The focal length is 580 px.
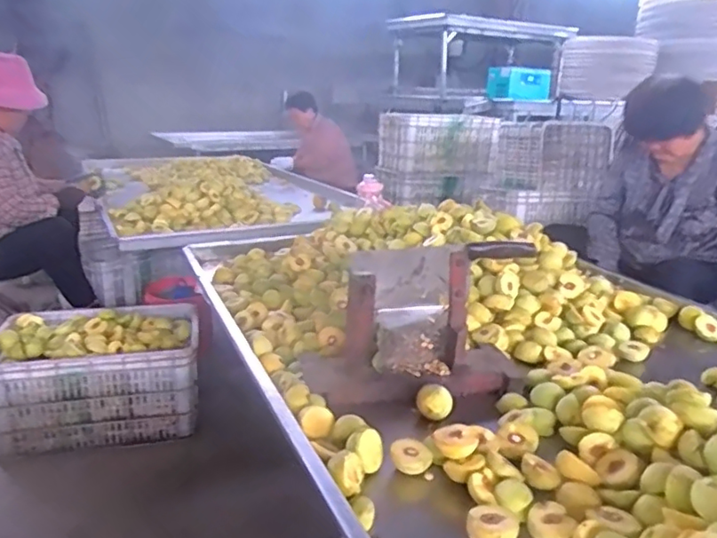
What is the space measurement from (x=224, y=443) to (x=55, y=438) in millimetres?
420

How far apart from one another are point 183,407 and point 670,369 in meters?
1.159

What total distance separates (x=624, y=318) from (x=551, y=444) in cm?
57.4

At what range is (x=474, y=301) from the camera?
4.360 feet

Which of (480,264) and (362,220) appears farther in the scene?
(362,220)

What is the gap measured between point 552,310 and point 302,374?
620mm

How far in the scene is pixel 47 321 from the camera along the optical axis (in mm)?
1553

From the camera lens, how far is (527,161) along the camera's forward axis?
2.315 meters

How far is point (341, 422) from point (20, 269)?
1.584m

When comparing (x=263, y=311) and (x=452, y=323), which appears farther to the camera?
(x=263, y=311)

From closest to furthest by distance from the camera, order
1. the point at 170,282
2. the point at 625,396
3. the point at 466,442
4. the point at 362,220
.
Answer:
the point at 466,442 < the point at 625,396 < the point at 362,220 < the point at 170,282

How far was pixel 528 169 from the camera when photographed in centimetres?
231.4

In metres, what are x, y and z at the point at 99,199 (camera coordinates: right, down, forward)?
(-0.987, -0.266, 2.208)

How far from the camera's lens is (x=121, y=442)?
4.943 ft

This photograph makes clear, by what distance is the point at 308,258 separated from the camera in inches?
62.35

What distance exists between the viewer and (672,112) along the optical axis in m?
1.757

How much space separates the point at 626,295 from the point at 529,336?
1.219 ft

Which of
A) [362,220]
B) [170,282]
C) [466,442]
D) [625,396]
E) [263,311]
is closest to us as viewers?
[466,442]

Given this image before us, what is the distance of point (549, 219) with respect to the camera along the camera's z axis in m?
2.277

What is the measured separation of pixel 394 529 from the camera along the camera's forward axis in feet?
2.507

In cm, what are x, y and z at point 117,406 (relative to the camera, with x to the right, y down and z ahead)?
(-61.3, 34.9, 147.9)

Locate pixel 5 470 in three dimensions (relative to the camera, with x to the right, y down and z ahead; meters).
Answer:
(-0.863, 0.495, 1.419)

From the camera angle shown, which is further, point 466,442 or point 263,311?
point 263,311
